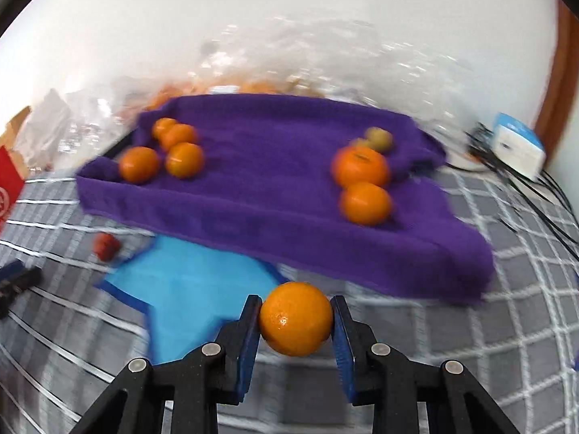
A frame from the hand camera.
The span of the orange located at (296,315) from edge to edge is 0.03 metres.
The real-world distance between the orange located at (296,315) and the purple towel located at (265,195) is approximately 0.12 metres.
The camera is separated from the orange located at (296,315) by 0.10 metres.
